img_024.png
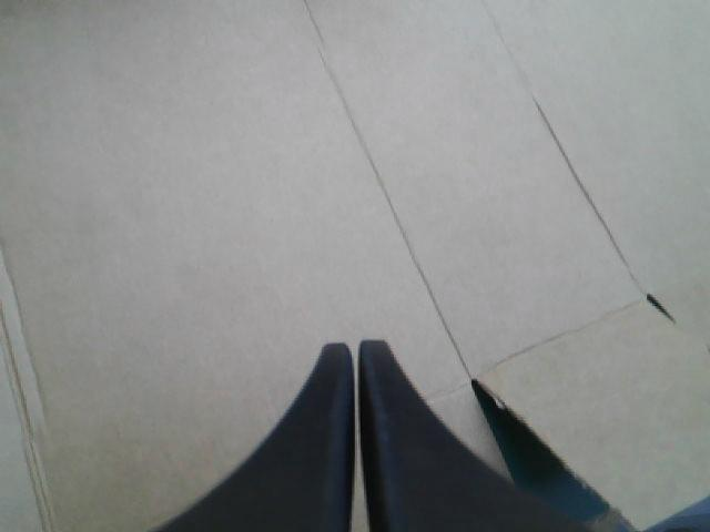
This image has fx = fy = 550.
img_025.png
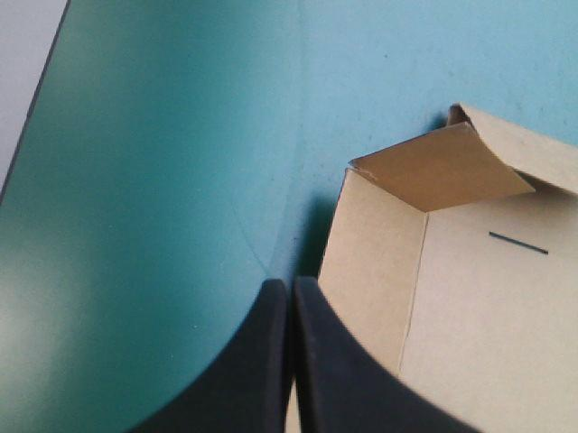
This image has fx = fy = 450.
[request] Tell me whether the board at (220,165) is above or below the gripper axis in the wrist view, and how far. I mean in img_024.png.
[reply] 17 millimeters up
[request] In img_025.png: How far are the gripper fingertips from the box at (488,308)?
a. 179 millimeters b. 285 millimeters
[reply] b
